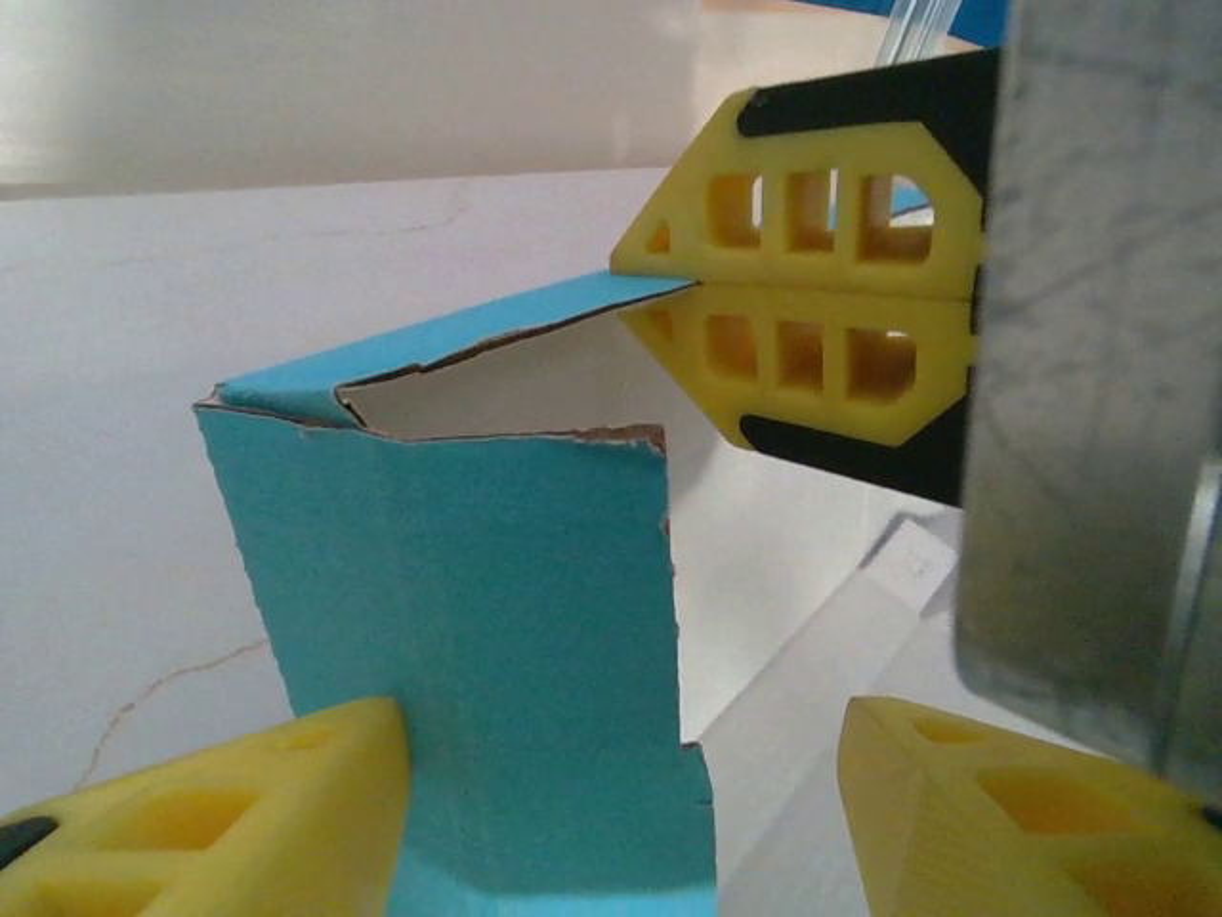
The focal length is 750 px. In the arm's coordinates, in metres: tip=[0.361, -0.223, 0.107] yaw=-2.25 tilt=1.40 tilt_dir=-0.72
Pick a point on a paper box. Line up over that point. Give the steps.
Paper box: at (482, 505)
Going straight down, the gripper lands at: (624, 736)
Error right in the image ≈ -0.022 m
Error up in the image ≈ 0.003 m
Image right, in the arm's axes = (cos(yaw), sin(yaw)) = (cos(-2.25), sin(-2.25)) = (-0.628, -0.778)
Image up, in the arm's axes = (-sin(yaw), cos(yaw)) = (0.778, -0.628)
Move = error right × image right + error up × image up = -0.022 × (-0.628, -0.778) + 0.003 × (0.778, -0.628) = (0.016, 0.015) m
Goal = tip + move = (0.361, -0.223) + (0.016, 0.015) = (0.377, -0.208) m
Length of the move = √(0.016² + 0.015²) = 0.022 m
Lined up already (within 0.02 m)? 0.022 ≥ 0.02, so no
